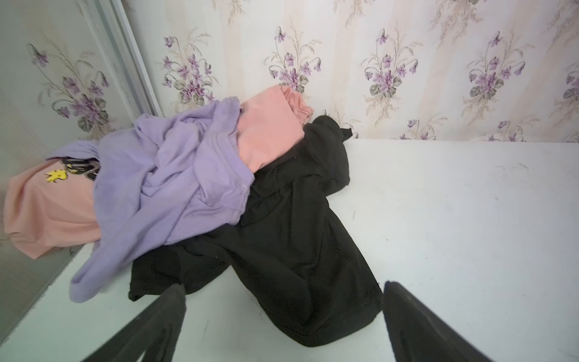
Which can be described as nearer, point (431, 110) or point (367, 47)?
point (367, 47)

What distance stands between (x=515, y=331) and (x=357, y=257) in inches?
6.25

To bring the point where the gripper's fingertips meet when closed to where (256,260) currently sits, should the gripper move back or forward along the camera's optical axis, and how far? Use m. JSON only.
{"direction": "forward", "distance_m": 0.125}

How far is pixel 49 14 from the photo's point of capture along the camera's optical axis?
28.6 centimetres

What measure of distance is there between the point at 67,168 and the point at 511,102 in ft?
2.825

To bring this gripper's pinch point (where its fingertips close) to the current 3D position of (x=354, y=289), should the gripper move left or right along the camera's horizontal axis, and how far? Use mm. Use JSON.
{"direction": "right", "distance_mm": 72}

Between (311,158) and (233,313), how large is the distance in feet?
0.736

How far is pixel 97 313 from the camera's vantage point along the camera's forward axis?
209mm

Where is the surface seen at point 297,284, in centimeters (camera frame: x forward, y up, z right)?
(20.6, -10.0, 1.2)

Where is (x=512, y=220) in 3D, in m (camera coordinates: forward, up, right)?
(0.306, -0.059, 0.341)

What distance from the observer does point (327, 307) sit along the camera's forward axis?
0.195 m

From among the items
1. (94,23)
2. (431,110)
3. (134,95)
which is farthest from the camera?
(431,110)

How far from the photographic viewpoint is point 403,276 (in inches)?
9.50

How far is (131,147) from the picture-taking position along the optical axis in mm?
303

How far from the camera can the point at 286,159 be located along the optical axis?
0.330m

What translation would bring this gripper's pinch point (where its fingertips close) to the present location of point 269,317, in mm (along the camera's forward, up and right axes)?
(108, -78, -16)

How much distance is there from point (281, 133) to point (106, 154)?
252 mm

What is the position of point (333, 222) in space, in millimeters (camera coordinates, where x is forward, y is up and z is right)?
(276, -56, 64)

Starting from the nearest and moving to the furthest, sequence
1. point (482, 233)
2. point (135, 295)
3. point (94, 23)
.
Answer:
1. point (135, 295)
2. point (482, 233)
3. point (94, 23)

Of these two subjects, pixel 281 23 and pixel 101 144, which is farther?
pixel 281 23

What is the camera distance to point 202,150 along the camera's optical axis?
29.2 centimetres

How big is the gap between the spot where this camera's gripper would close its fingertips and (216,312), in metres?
0.159

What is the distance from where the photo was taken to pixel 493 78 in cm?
45.4

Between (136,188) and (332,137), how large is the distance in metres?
0.292

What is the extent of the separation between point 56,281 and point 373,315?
35.3 centimetres

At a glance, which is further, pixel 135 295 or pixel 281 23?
pixel 281 23

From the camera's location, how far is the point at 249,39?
420 mm
